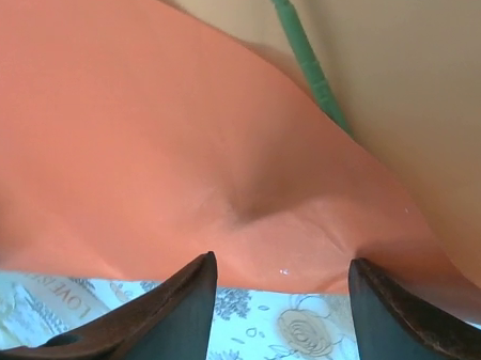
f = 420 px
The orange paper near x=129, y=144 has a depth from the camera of 0.17 m.
